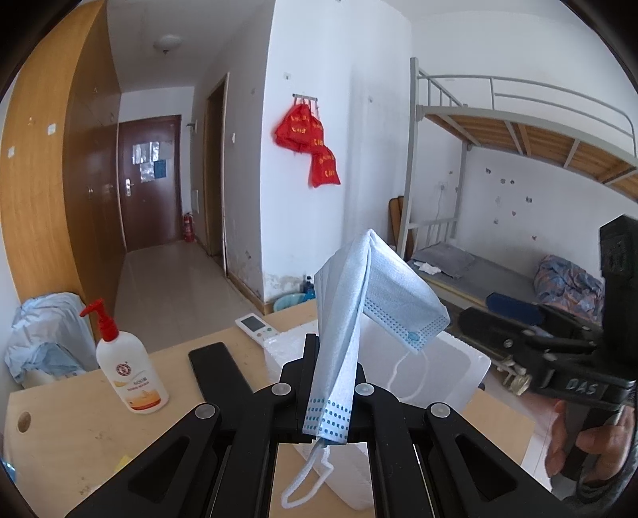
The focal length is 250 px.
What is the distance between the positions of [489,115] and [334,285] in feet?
4.476

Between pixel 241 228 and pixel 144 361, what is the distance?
1.687m

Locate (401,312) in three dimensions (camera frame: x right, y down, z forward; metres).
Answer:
(0.047, 0.020, 0.136)

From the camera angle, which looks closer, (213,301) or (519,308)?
(519,308)

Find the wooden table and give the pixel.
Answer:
(72,430)

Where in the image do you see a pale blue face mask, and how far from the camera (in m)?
(355, 318), 0.082 m

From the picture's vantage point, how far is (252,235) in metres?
1.687

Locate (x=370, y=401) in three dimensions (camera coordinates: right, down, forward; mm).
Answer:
(16, 40, 71)

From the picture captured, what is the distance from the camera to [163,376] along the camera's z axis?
0.349 metres

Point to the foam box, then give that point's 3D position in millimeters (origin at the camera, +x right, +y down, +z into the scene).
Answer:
(459, 359), at (149, 88, 224)

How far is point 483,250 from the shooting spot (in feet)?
6.097

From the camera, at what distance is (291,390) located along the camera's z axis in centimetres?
7.3

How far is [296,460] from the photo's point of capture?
0.251 meters

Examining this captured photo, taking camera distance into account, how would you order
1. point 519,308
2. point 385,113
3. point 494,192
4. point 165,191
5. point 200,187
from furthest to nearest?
point 165,191 > point 200,187 > point 385,113 > point 494,192 > point 519,308

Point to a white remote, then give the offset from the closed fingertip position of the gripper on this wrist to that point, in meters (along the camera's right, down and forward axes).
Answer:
(255,325), offset (-0.133, 0.064, 0.357)

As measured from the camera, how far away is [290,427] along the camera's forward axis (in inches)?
2.46

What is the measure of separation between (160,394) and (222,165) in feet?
6.900

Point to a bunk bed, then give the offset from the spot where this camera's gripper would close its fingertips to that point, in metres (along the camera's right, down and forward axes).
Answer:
(518,279), offset (1.560, -0.019, 1.336)

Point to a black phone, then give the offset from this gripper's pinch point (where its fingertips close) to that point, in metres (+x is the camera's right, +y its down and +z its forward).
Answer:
(217, 375), offset (-0.171, 0.129, 0.231)

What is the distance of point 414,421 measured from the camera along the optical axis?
0.214 feet

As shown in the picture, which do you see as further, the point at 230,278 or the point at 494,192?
the point at 230,278

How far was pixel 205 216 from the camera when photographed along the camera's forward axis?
2.704 meters

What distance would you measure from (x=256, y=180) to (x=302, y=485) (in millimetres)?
1569
